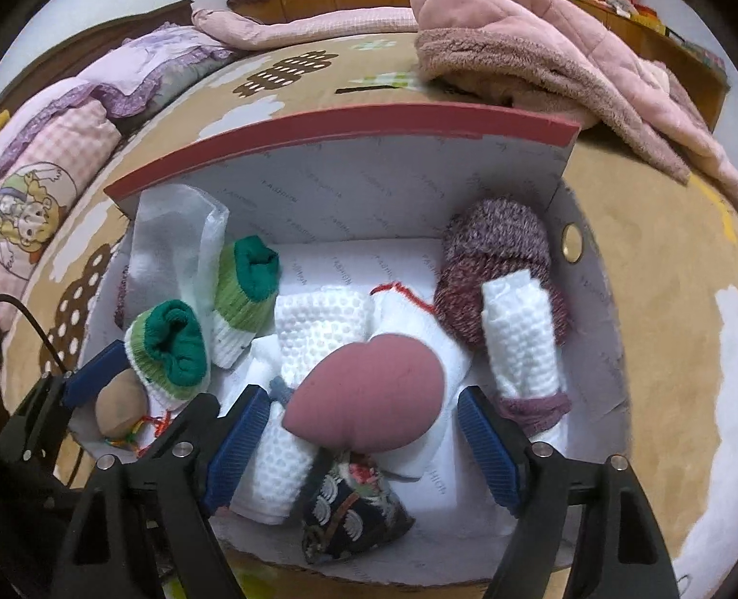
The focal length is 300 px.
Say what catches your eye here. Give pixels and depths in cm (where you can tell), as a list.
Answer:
- white cardboard box (341, 132): 11.1 cm
- rolled white cloth (519, 344): 9.1 cm
- white mesh bag (172, 248)
- dark patterned pouch (350, 512): 7.9 cm
- mauve egg-shaped sponge (370, 397): 8.0 cm
- pink blanket (557, 60)

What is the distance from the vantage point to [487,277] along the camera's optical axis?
4.39 inches

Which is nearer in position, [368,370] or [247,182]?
[368,370]

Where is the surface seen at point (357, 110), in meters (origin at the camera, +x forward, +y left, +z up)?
(0.100, 0.004, 0.075)

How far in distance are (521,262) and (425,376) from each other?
0.066 meters

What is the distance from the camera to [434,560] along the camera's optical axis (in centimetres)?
9.2

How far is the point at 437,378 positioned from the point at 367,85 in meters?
0.413

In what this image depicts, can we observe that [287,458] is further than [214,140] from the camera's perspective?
No

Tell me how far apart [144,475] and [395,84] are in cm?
45.2

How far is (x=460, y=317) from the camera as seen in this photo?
119mm

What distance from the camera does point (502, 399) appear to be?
0.098 m

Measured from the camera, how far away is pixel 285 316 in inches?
4.50

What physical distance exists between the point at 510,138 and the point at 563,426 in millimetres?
129

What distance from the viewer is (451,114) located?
95 millimetres

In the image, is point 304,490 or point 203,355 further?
point 203,355

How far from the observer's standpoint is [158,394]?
13.0 centimetres

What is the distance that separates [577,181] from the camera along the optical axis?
0.188m

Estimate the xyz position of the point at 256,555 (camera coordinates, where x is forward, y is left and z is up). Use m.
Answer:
(0.099, 0.057, -0.129)
